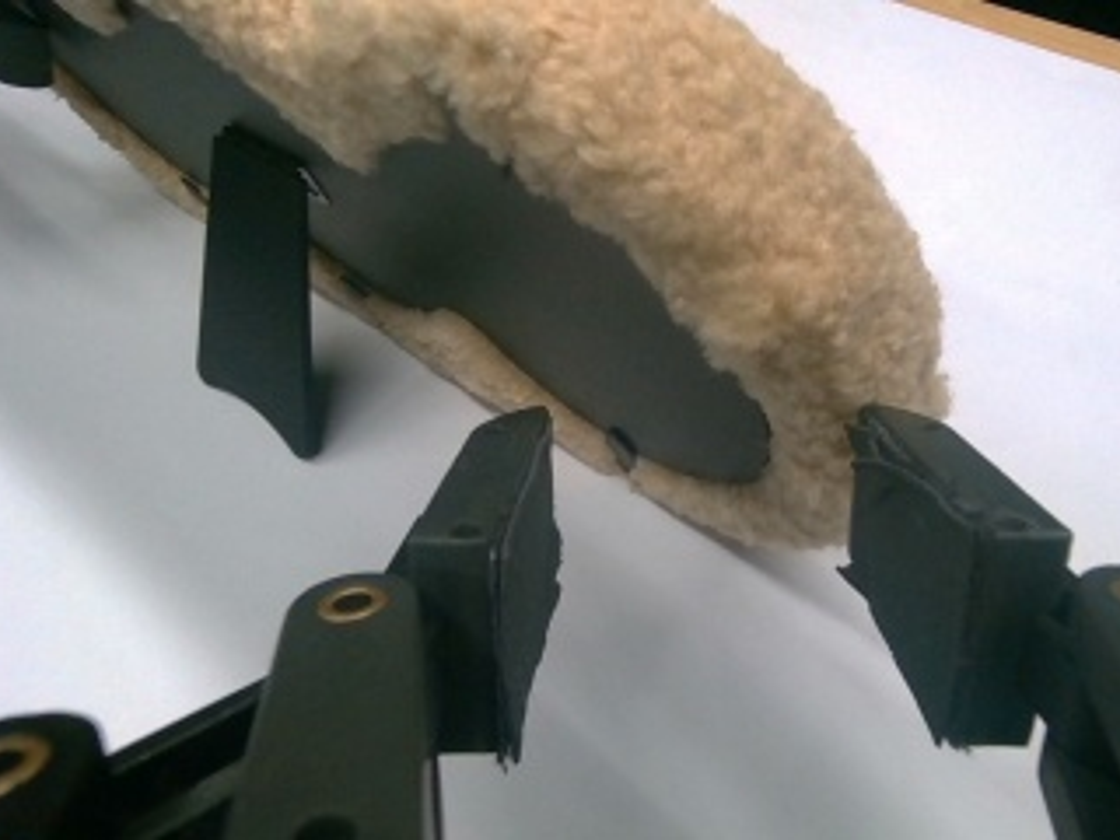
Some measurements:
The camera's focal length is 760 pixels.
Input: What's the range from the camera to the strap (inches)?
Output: 7.9 inches
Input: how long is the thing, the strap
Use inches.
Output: 3.0 inches
